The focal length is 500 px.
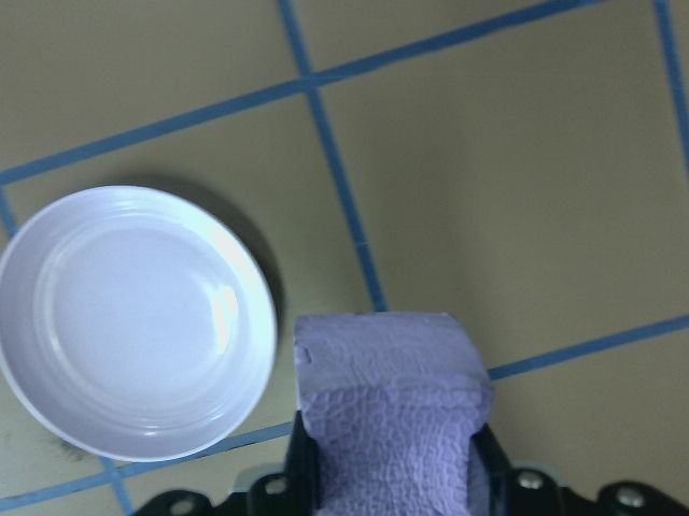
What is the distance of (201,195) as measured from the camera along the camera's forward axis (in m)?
0.353

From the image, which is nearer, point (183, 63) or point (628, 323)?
point (183, 63)

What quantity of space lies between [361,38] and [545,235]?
0.189m

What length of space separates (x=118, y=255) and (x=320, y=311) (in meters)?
0.149

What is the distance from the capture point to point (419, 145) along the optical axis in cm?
34.7

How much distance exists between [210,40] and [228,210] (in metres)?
0.115

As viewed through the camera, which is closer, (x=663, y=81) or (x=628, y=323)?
(x=663, y=81)

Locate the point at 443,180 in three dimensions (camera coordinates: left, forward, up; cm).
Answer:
(-6.5, 35.0, 5.3)

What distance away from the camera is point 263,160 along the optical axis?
0.349 m

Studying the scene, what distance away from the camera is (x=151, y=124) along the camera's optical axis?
345 millimetres

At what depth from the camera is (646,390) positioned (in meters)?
0.374

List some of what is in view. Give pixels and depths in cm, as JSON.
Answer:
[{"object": "block", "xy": [388, 419], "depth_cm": 13.6}, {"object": "plate", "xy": [129, 323], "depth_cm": 36.4}]

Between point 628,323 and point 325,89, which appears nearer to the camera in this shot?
point 325,89

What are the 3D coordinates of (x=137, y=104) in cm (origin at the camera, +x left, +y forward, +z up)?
(14.7, 34.3, 10.4)

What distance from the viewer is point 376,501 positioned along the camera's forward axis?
14.0 centimetres

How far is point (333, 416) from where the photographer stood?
135 mm

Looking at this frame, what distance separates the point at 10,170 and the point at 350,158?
0.789 feet

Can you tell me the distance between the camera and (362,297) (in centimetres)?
36.4
